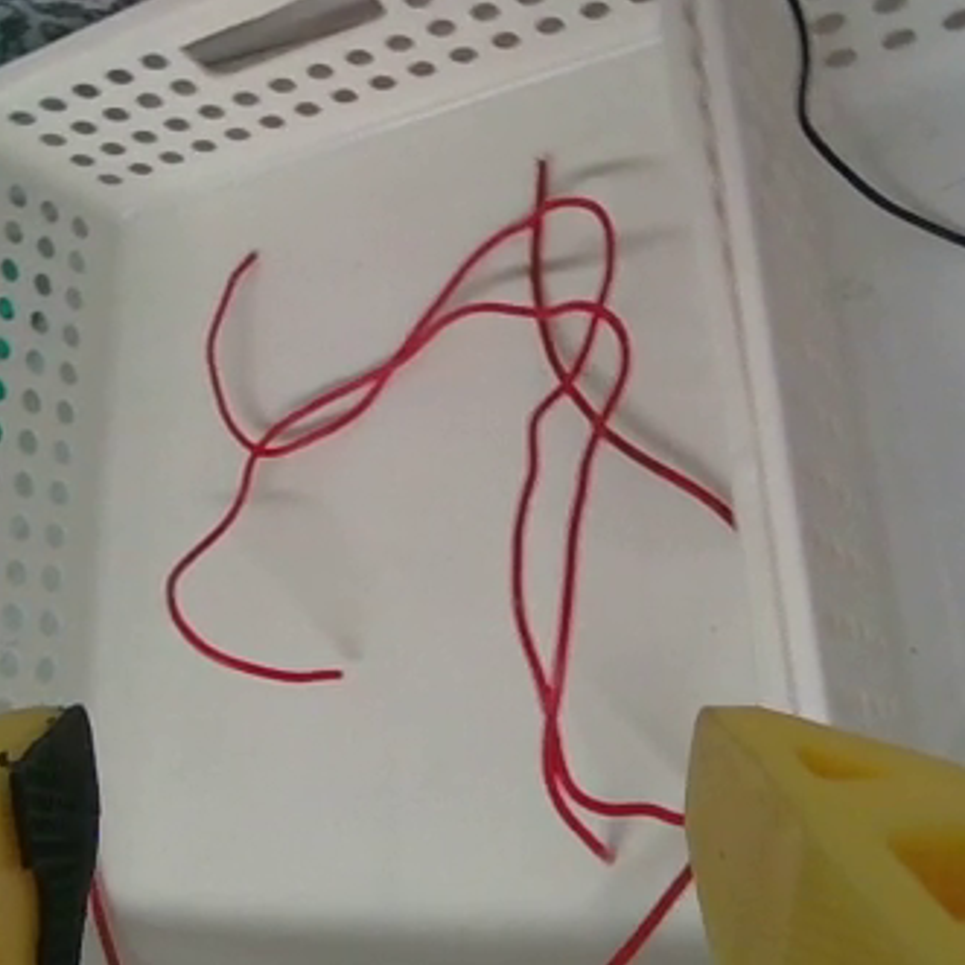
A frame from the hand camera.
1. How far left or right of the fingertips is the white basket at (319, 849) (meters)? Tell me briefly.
Approximately 0.018 m to the left.
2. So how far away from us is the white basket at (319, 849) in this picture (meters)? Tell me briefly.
That's 0.327 m.
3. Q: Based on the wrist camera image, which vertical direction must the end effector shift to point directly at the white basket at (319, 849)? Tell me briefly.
Down, in the image.
